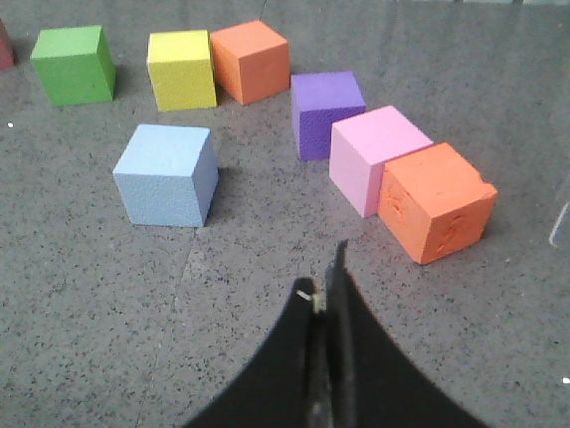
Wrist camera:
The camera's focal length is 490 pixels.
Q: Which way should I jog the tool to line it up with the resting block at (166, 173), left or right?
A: In this image, the resting block at (166, 173) sits on the gripper's left.
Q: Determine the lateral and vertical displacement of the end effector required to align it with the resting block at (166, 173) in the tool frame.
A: To center the resting block at (166, 173) on the tool axis, the gripper moves 116 mm left and 53 mm down.
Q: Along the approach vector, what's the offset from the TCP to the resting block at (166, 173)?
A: Along the tool axis, the resting block at (166, 173) sits beyond the tool tip by 246 mm.
